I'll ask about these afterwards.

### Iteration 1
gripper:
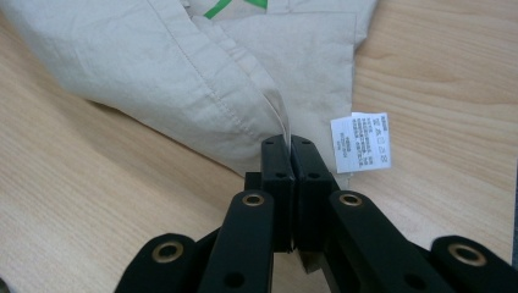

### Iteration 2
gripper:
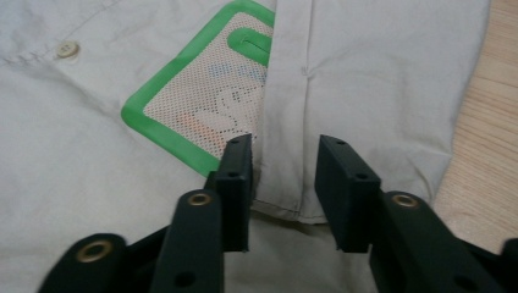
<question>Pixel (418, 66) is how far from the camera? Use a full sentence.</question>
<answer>The distance between the camera and pixel (418, 66) comes out to 12.6 centimeters.</answer>
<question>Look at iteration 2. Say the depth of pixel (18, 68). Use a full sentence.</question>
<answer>Pixel (18, 68) sits 13.6 centimeters from the camera.</answer>
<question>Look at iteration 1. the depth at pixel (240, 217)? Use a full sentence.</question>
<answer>The camera depth at pixel (240, 217) is 6.6 centimeters.</answer>
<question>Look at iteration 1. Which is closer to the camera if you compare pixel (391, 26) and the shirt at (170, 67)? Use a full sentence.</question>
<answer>Measured from the camera, the closer of pixel (391, 26) and the shirt at (170, 67) is the shirt at (170, 67).</answer>
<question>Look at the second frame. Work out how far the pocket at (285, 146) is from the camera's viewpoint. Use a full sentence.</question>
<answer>The z-distance from the camera to the pocket at (285, 146) is 10.0 centimeters.</answer>
